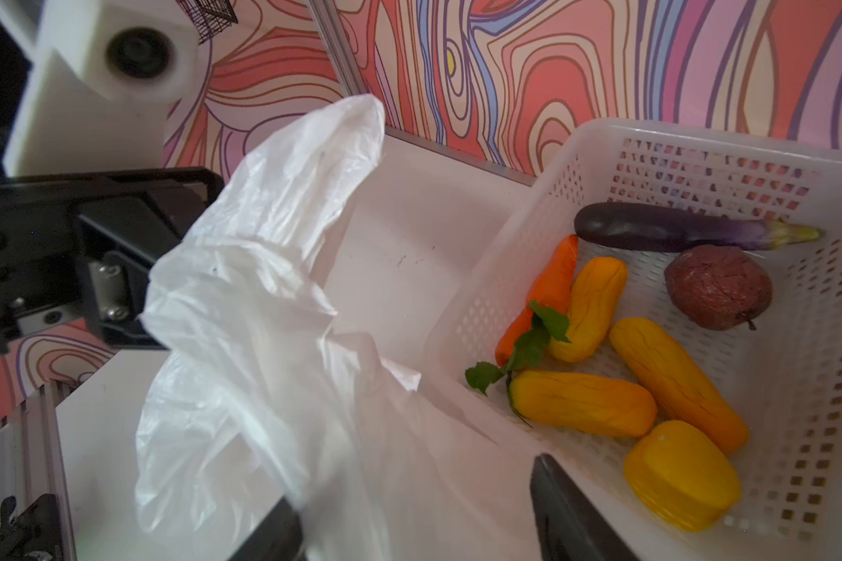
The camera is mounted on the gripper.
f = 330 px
[request] To put the white lattice basket at 642,139 at the eggplant at 667,228, which way in the frame must it move? Answer with up or down.
[reply] down
[request] Does the eggplant at 667,228 have to be shifted right or left in the frame to come in line with the gripper?
[reply] left
[request] Does the white lattice basket at 642,139 have to shift right to be in line with the gripper, which stays put?
[reply] No.
